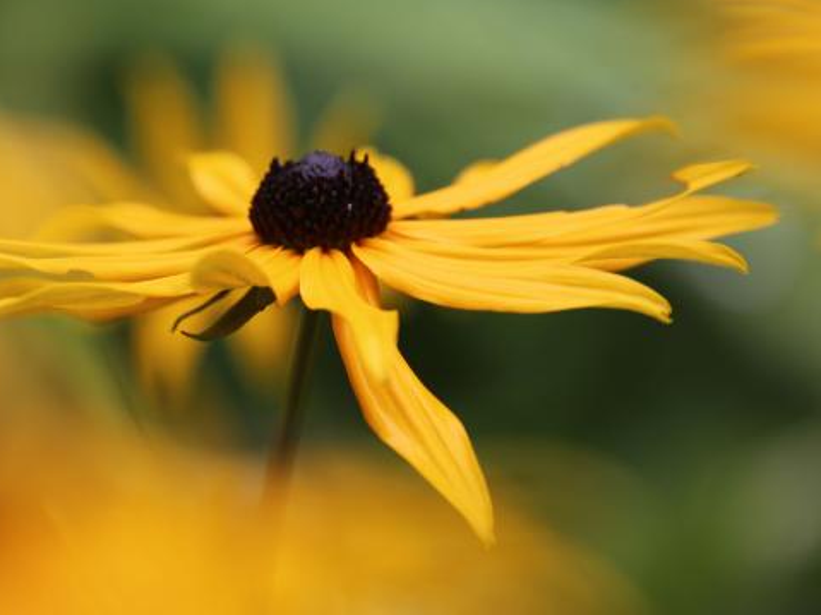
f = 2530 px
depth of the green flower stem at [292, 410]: 26.2 cm
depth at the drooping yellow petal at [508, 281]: 27.4 cm
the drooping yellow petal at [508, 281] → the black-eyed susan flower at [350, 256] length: 3.1 cm
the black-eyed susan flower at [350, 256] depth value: 30.0 cm
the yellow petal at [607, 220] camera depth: 28.4 cm
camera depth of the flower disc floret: 30.3 cm
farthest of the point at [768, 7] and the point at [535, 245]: the point at [768, 7]
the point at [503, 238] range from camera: 29.3 cm
